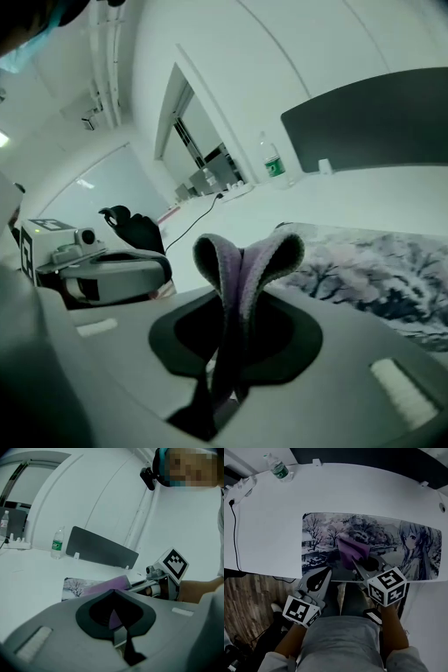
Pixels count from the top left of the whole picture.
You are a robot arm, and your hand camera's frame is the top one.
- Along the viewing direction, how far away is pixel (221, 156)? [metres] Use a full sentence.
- Along the camera's viewing axis, pixel (221, 156) is 0.750 metres out.
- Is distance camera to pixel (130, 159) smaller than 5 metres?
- Yes
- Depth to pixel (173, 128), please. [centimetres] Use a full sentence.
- The estimated depth of pixel (173, 128) from the camera is 139.2 centimetres.
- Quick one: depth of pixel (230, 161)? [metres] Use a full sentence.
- The distance from the camera to pixel (230, 161) is 0.783 metres.
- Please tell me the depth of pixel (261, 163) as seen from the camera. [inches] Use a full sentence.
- The distance from the camera to pixel (261, 163) is 27.5 inches.
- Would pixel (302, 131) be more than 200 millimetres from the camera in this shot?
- Yes
